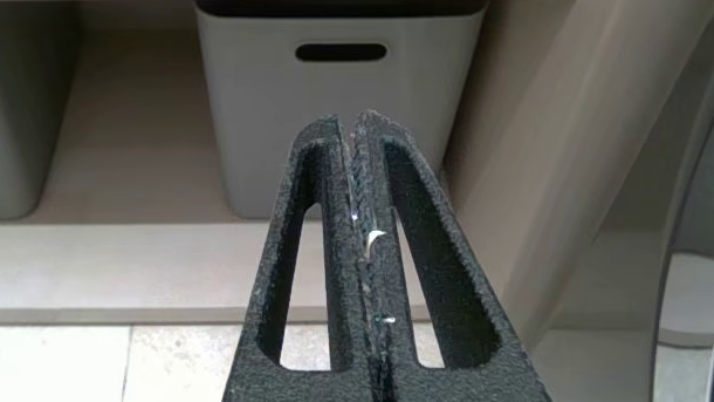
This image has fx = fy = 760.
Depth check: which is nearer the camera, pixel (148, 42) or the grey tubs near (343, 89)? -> the grey tubs near (343, 89)
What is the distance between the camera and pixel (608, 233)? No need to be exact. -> about 486 mm
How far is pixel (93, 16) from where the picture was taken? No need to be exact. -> about 995 mm
